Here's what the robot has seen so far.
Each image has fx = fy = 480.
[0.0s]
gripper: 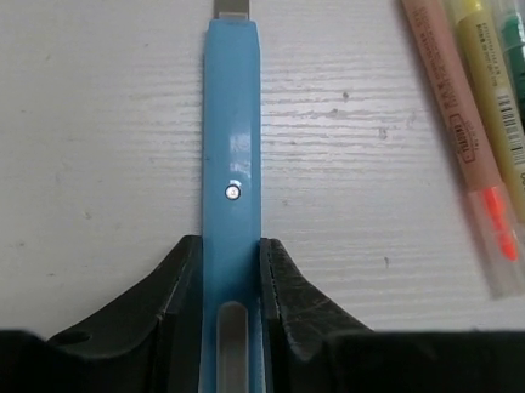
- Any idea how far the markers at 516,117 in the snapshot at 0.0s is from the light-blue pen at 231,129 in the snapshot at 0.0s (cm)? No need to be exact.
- About 10 cm.
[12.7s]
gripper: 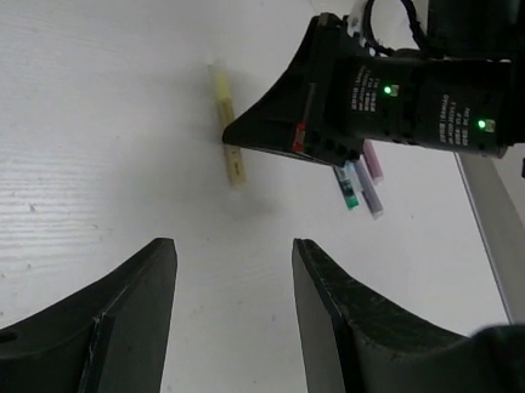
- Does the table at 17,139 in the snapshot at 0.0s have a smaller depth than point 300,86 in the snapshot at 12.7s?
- Yes.
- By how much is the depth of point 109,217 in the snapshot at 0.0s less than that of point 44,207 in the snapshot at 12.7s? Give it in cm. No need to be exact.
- 13 cm.
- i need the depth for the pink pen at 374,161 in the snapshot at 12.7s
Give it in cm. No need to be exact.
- About 54 cm.
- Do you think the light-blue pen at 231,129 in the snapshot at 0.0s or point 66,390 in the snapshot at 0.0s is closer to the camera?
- Point 66,390 in the snapshot at 0.0s.
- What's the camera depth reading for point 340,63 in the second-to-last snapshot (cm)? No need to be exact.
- About 17 cm.
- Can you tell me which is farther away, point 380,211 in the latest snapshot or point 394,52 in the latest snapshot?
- Point 380,211 in the latest snapshot.
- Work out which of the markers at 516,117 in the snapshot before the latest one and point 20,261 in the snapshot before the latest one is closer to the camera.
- Point 20,261 in the snapshot before the latest one.
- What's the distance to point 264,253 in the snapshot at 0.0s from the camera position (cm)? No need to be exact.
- About 13 cm.
